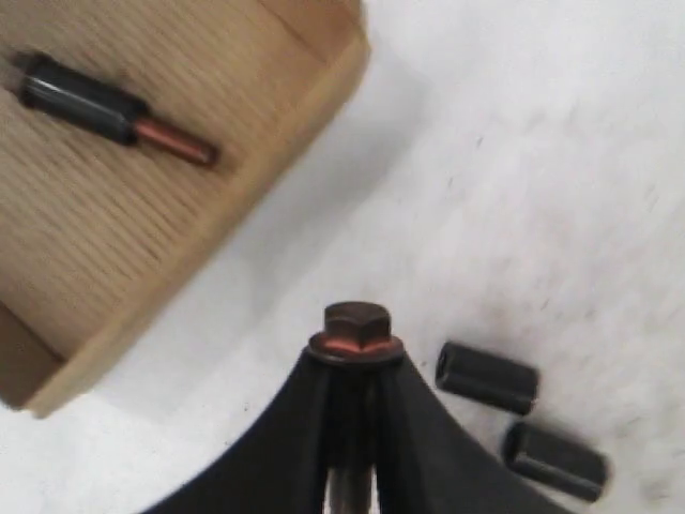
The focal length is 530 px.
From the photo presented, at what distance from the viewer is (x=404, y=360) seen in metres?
0.104

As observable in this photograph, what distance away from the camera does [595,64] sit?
0.221 metres

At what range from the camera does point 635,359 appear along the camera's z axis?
0.219 metres

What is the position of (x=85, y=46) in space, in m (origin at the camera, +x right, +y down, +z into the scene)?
(-0.104, -0.075, 0.214)

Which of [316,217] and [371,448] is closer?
[371,448]

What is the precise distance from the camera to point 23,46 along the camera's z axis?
0.213m

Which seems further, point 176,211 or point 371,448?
point 176,211

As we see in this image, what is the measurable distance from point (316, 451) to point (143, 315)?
121 millimetres

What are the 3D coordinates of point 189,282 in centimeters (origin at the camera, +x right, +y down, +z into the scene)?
(-6.2, 1.9, 21.3)

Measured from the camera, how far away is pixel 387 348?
10.2 centimetres

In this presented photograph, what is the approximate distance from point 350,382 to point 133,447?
0.501 ft

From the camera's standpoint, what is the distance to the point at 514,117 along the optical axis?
22.0 centimetres

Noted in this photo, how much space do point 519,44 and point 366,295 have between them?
122mm

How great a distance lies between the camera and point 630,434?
0.714 ft

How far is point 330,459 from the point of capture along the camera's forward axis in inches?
4.04
